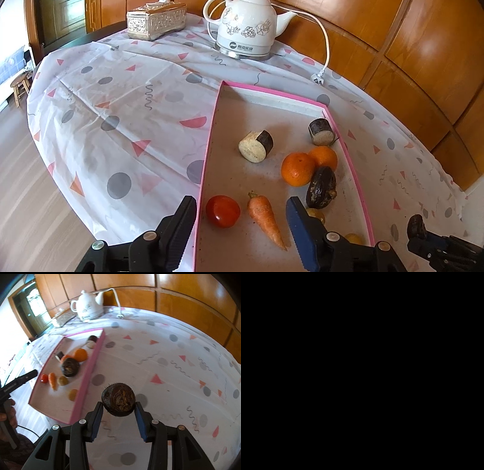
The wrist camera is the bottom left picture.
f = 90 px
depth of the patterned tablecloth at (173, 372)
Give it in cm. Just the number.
19.6
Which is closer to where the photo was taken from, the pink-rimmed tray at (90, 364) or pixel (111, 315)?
pink-rimmed tray at (90, 364)
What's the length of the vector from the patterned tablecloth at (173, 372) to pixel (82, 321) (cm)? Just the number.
52.0
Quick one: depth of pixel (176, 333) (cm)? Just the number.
24.3
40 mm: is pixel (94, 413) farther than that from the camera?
yes
